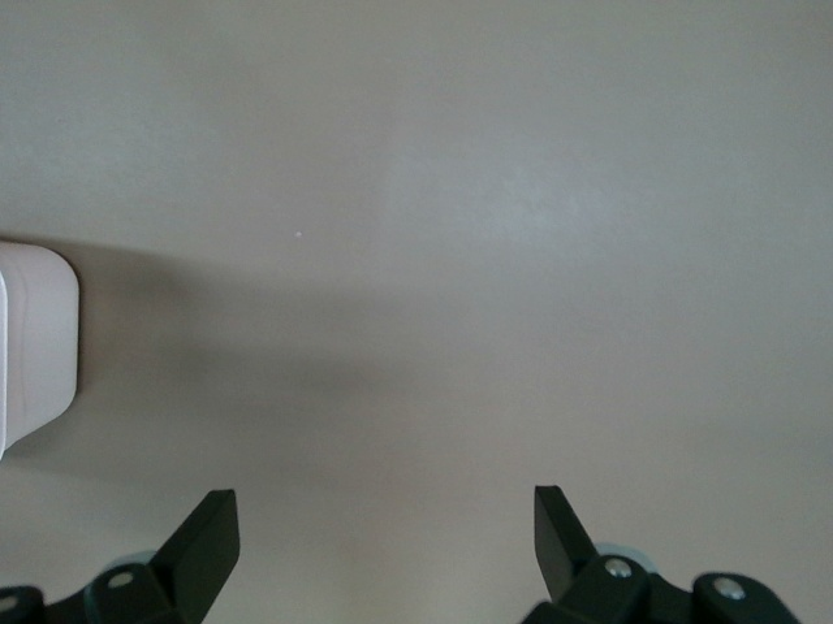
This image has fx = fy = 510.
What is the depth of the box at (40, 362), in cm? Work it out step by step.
Physical size ≈ 18.3 cm
Endpoints: (40, 247), (40, 427)
Size in the image = 427 - 247 = 180 px
Depth = focal length · physical size / size in the image = 510 · 18.3 / 180 = 51.9 cm
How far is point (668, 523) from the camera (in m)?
0.580
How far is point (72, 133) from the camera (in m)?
0.533
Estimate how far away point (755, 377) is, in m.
0.554
